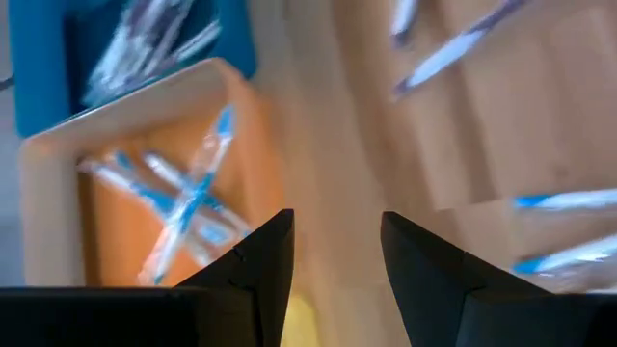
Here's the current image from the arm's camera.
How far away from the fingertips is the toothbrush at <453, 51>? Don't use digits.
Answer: One hundred eighty-eight millimetres.
